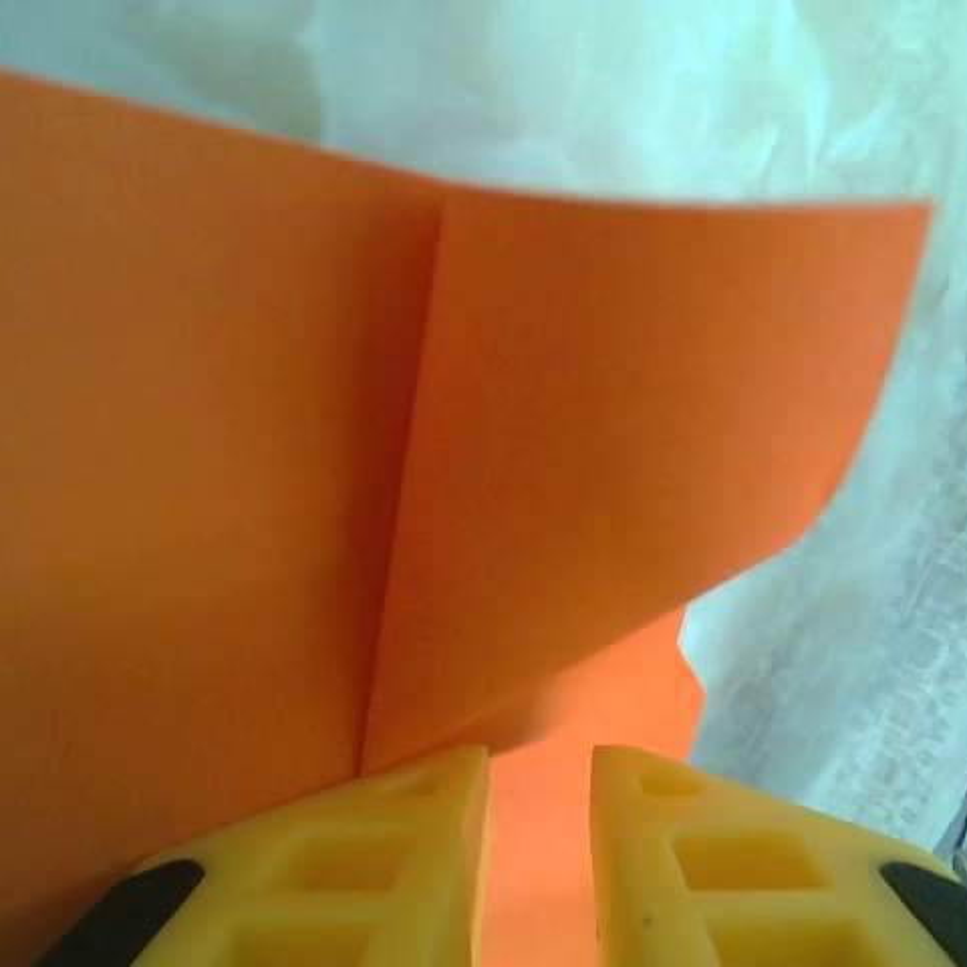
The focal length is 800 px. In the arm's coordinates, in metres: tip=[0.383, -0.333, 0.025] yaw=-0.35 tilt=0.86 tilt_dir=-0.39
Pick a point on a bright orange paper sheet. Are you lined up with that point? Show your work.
Bright orange paper sheet: pixel (190, 337)
Where the gripper would land, going straight down: (507, 757)
Gap right in the picture ≈ -0.026 m
Gap up in the picture ≈ 0.057 m
Picture right, in the arm's axes = (cos(yaw), sin(yaw)) = (cos(-0.35), sin(-0.35)) = (0.939, -0.343)
Picture up, in the arm's axes = (-sin(yaw), cos(yaw)) = (0.343, 0.939)
Move = gap right · picture right + gap up · picture up = -0.026 · (0.939, -0.343) + 0.057 · (0.343, 0.939) = (-0.005, 0.062) m
Target = tip + move = (0.383, -0.333) + (-0.005, 0.062) = (0.378, -0.271) m
Length of the move = √((-0.005)² + 0.062²) = 0.062 m
Lined up (within 0.02 m)? 0.062 ≥ 0.02, so no
